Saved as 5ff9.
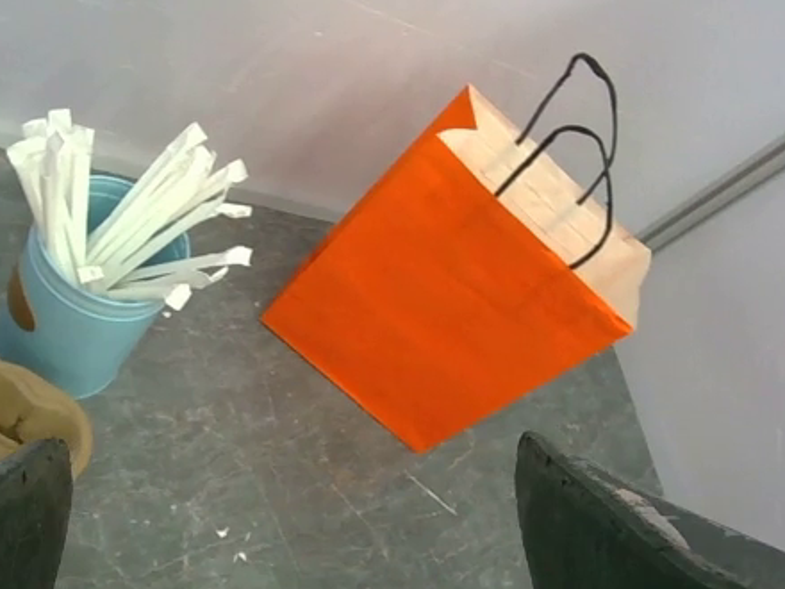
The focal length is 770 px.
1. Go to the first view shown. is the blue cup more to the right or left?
left
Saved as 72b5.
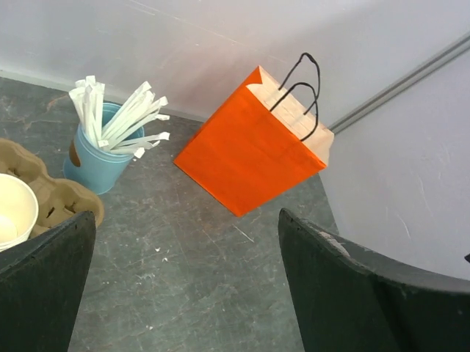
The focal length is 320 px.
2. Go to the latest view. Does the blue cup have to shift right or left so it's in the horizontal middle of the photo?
right
